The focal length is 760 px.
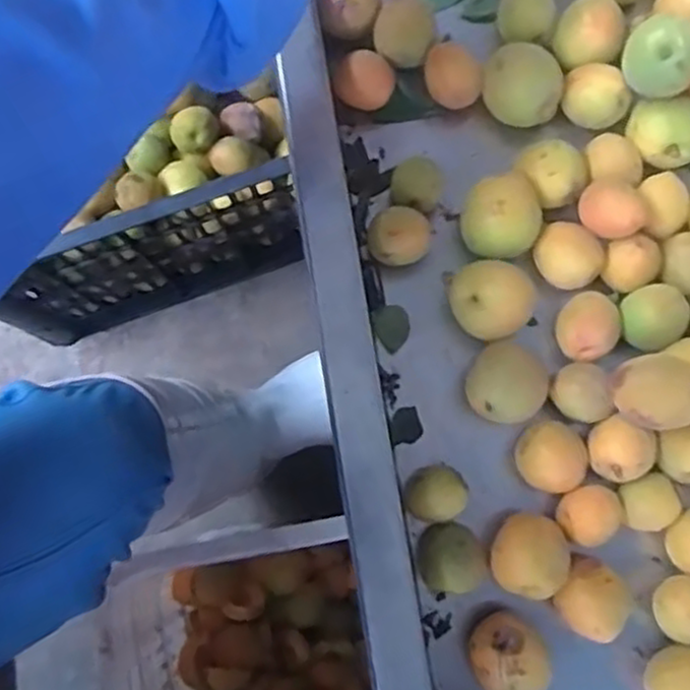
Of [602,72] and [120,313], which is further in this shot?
[120,313]

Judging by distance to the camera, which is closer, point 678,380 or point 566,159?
point 678,380

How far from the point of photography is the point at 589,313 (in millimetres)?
419

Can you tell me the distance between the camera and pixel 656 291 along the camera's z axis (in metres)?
0.416

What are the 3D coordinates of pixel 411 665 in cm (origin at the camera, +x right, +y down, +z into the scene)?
(3.2, 15.7, 37.9)

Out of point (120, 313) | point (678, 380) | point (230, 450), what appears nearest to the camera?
point (678, 380)

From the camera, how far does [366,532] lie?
1.247 ft

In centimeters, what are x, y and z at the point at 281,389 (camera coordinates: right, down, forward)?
(-6.1, 4.3, 74.2)

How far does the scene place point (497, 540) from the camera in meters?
0.407

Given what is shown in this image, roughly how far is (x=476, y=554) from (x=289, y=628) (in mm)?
346

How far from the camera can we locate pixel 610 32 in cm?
42.6

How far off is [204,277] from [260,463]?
246mm

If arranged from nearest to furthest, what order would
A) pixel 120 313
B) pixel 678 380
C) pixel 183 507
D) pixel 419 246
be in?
pixel 678 380 → pixel 419 246 → pixel 183 507 → pixel 120 313

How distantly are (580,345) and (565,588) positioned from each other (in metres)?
0.128

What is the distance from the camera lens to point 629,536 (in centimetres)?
43.8

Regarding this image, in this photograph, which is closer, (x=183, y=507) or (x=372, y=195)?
(x=372, y=195)

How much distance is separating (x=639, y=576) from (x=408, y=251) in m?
0.221

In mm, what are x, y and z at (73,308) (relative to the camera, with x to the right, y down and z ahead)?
(-290, -39, 813)

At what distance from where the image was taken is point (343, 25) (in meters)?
0.448

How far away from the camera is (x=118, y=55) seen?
0.255 metres

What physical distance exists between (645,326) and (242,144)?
453 millimetres

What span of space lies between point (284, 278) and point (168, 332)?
0.147 metres

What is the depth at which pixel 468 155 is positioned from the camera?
46.7 centimetres
